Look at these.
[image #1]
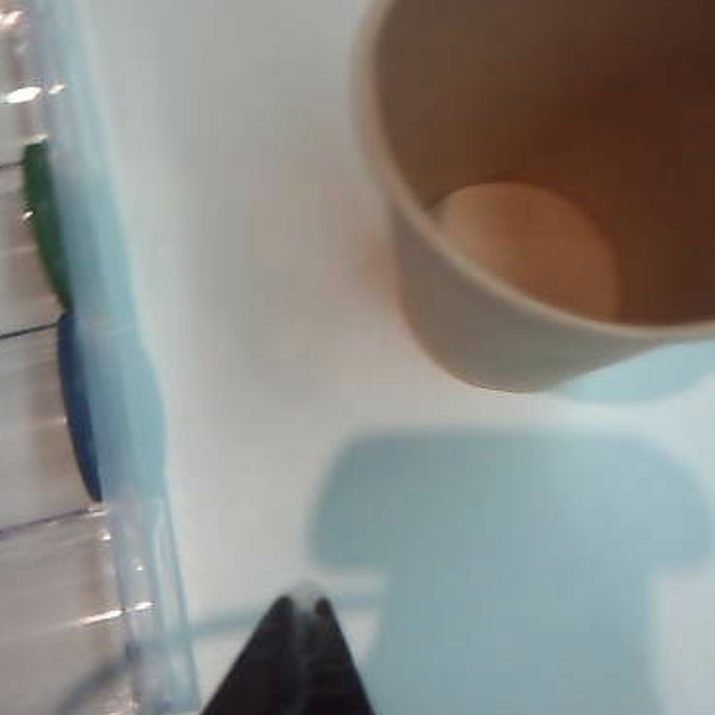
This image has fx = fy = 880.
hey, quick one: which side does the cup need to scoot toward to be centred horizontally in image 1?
left
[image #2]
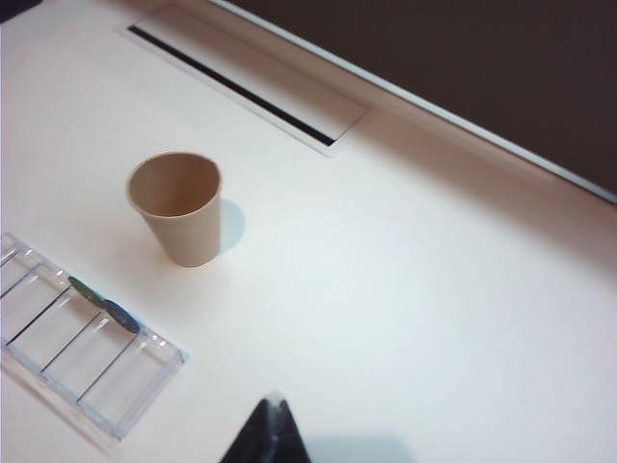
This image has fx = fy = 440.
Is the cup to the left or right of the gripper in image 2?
left
